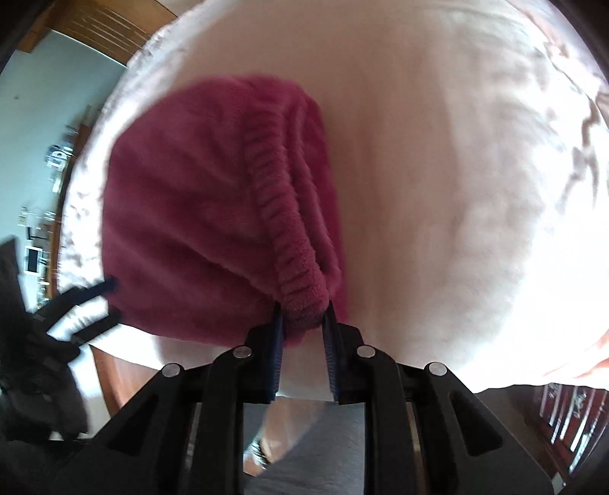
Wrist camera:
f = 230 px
The surface at (398, 168) has a depth from the camera of 182 mm.
Comparing the surface at (264, 116) with the surface at (413, 215), the object at greater depth is the surface at (413, 215).
Looking through the camera, the surface at (437, 126) is about 168 mm away.
Looking through the camera, the surface at (239, 104) is about 128 mm away.
The z-distance from the camera to the surface at (410, 276) is 185 mm.
The image puts the surface at (379, 330) at a depth of 194 mm.
Between the surface at (264, 116) and the surface at (398, 168), the distance is 119 mm.
distance from the surface at (413, 215) to the surface at (379, 330) is roughly 104 mm
